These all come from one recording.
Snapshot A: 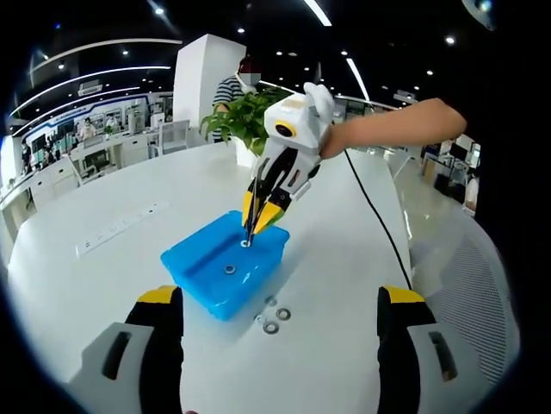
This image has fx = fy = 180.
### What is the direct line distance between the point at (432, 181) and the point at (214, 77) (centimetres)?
about 578 centimetres

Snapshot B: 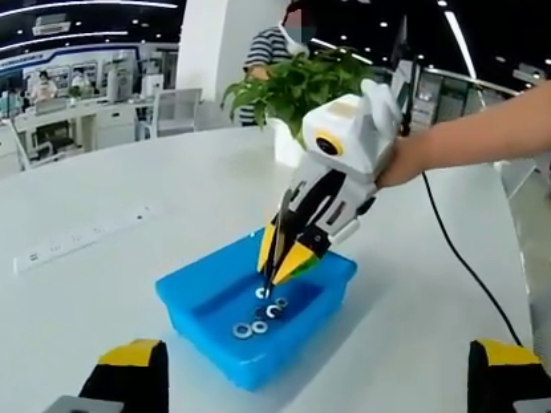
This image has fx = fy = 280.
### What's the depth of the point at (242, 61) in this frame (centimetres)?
about 301 centimetres

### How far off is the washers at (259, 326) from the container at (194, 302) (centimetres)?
about 7 centimetres

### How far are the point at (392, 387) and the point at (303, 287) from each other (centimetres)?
about 15 centimetres

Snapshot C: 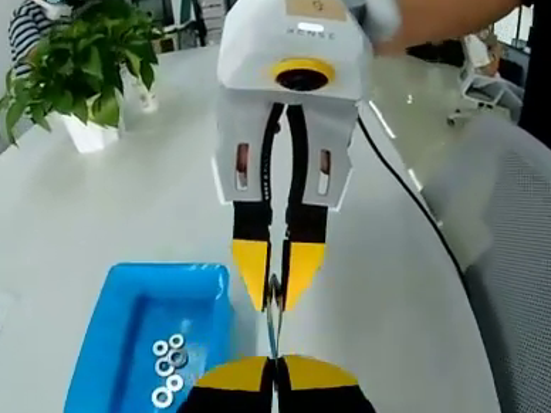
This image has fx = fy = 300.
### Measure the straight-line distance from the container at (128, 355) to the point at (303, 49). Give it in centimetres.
about 29 centimetres

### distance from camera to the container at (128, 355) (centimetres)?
about 24 centimetres

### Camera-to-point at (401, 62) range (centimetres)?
about 412 centimetres

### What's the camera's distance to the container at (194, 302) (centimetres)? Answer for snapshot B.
about 27 centimetres

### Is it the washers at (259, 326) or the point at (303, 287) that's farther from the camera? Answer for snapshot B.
the point at (303, 287)

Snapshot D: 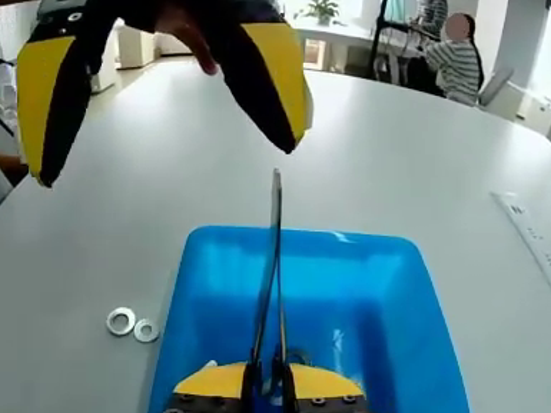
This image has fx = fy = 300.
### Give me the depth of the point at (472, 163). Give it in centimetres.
about 38 centimetres

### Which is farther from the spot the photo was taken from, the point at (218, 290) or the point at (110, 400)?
the point at (218, 290)

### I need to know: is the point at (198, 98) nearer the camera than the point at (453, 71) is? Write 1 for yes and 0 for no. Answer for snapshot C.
1

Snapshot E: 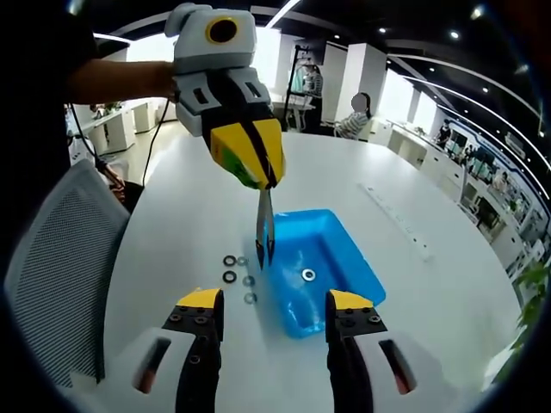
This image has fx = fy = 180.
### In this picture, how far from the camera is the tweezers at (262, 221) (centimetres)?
about 13 centimetres

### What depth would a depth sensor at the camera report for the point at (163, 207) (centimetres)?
about 32 centimetres

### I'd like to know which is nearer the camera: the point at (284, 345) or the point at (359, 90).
the point at (284, 345)

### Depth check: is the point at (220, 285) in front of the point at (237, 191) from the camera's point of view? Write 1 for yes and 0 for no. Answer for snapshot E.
1

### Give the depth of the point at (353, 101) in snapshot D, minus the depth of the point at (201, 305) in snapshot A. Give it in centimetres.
31 centimetres

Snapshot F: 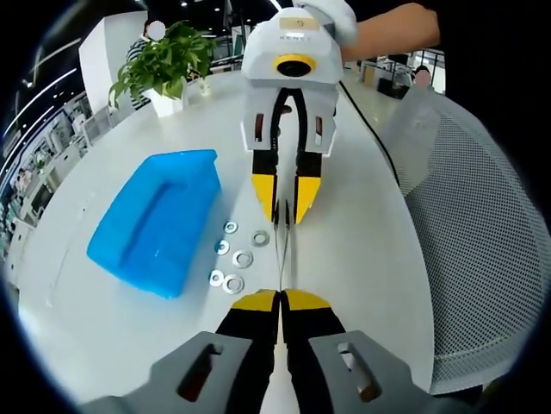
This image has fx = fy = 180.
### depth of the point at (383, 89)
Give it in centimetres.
about 358 centimetres

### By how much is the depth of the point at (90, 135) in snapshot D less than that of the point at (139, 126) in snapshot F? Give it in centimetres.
15 centimetres

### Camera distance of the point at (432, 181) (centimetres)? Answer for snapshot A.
about 371 centimetres

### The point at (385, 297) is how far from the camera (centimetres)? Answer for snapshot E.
about 17 centimetres

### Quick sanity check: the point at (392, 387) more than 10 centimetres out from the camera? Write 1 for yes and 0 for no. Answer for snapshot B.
1

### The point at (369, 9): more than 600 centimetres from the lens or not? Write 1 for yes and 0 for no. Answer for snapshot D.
0

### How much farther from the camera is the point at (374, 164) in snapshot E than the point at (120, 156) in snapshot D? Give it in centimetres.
35 centimetres

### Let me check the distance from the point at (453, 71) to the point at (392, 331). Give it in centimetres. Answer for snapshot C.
about 522 centimetres

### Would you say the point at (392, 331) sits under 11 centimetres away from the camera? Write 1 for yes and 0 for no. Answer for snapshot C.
0

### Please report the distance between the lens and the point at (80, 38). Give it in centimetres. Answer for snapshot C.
about 42 centimetres

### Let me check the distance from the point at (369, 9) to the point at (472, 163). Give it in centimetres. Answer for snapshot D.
about 372 centimetres

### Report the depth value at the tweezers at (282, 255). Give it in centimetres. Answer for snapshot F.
about 17 centimetres

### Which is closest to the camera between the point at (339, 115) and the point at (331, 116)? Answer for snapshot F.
the point at (331, 116)

